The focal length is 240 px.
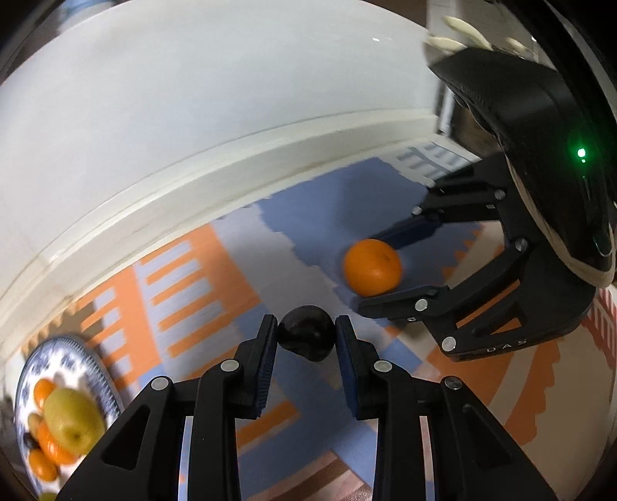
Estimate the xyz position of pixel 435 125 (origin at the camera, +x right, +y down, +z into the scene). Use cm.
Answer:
(29.0, -30.6, 40.8)

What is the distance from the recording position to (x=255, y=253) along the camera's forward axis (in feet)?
0.630

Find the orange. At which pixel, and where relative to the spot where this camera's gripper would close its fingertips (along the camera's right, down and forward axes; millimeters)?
[371,266], offset (41, -32, 13)

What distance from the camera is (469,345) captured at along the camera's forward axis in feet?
0.259

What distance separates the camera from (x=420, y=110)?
1.220 ft

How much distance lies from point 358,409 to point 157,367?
5.35 inches

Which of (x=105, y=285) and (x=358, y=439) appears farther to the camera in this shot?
(x=105, y=285)

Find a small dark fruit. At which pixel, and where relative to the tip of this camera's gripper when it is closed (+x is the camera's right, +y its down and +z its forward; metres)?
[307,336], offset (0.001, 0.002, -0.018)

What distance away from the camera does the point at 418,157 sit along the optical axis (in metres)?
0.318

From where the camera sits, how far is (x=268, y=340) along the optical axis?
3.95 inches

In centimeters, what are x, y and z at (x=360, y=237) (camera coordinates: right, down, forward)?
(4.8, -2.1, 20.2)

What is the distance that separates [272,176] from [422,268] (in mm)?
187

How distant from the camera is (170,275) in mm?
177

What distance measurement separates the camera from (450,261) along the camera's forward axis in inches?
7.20

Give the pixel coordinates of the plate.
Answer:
(96, 366)

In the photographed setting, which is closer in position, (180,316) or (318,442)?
(318,442)

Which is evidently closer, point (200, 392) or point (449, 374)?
point (200, 392)

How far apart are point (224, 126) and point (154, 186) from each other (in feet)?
0.300

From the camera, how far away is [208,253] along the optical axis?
192 mm

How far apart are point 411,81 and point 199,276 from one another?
45.5 centimetres
